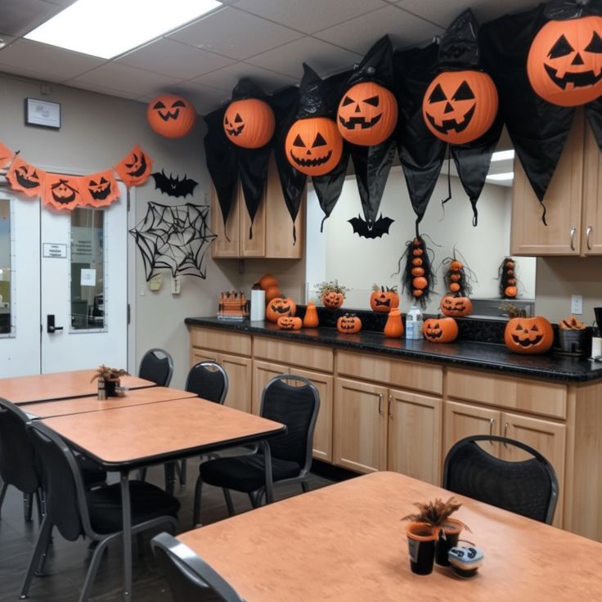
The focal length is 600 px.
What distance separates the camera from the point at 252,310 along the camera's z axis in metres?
5.18

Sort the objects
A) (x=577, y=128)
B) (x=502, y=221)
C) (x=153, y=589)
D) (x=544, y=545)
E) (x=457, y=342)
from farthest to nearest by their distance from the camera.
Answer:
1. (x=502, y=221)
2. (x=457, y=342)
3. (x=577, y=128)
4. (x=153, y=589)
5. (x=544, y=545)

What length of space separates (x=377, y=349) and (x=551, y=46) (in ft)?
6.07

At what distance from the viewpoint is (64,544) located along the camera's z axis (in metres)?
3.00

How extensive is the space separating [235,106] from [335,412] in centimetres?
234

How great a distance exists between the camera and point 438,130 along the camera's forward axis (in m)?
3.32

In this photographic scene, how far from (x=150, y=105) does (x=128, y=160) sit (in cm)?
52

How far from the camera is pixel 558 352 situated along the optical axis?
11.0ft

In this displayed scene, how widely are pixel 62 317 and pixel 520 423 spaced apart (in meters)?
3.52

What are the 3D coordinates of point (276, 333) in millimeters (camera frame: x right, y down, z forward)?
(-183, 237, 4395)

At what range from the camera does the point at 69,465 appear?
2.09 metres

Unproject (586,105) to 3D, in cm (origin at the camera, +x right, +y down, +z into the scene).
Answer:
(146, -100, 307)

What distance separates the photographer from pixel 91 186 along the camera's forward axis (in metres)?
4.84

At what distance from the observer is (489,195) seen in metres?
7.90

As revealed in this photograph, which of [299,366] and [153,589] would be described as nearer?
[153,589]

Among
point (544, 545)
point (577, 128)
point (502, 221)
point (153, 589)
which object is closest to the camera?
point (544, 545)

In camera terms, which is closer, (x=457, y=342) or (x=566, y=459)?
(x=566, y=459)

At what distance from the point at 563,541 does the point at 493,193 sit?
696cm

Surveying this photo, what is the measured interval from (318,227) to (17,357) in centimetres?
260

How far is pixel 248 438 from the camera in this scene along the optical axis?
247 cm

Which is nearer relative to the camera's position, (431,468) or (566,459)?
(566,459)

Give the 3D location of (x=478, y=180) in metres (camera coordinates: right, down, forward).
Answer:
(1.05, -0.71, 3.55)

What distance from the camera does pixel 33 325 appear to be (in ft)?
15.1
